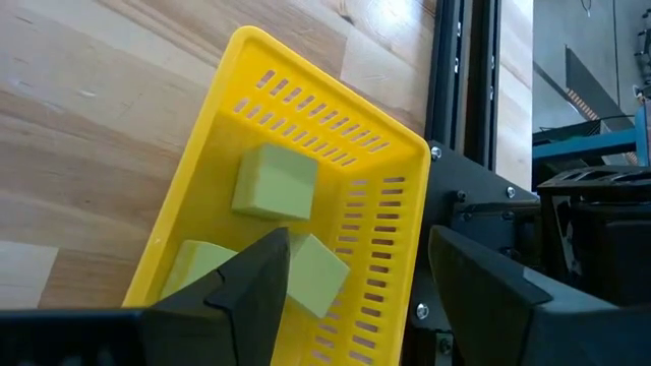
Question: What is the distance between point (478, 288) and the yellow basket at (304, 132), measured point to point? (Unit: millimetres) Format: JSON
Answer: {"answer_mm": 121}

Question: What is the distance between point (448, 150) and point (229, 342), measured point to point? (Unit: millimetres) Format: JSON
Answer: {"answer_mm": 215}

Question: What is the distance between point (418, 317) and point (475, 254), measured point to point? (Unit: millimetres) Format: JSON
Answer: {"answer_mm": 146}

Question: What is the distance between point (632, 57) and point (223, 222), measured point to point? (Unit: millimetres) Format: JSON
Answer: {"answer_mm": 5760}

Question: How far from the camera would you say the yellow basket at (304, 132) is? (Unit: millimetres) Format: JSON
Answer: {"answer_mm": 174}

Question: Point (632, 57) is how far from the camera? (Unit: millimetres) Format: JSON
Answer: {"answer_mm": 4142}

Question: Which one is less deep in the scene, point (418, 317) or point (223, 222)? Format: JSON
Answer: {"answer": "point (223, 222)"}

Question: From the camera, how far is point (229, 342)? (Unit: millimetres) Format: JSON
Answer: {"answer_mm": 61}

